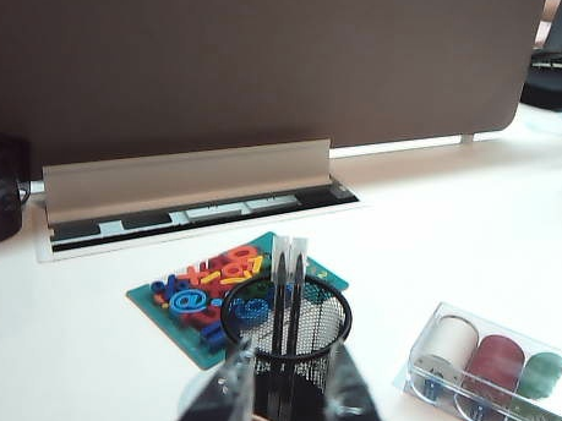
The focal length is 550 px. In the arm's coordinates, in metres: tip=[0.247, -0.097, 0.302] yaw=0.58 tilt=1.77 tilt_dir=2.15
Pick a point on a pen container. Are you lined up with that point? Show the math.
Pen container: pixel (288, 327)
Where the gripper would land, going straight down: below the picture
Error right in the picture ≈ -0.025 m
Error up in the picture ≈ 0.270 m
Picture right, in the arm's axes = (cos(yaw), sin(yaw)) = (cos(0.58), sin(0.58)) = (0.836, 0.548)
Picture up, in the arm's axes = (-sin(yaw), cos(yaw)) = (-0.548, 0.836)
Move = error right × picture right + error up × picture up = -0.025 × (0.836, 0.548) + 0.270 × (-0.548, 0.836) = (-0.169, 0.212) m
New position = tip + move = (0.247, -0.097) + (-0.169, 0.212) = (0.078, 0.115) m
Distance to move = √((-0.169)² + 0.212²) = 0.271 m
Lined up (within 0.02 m)? 0.271 ≥ 0.02, so no
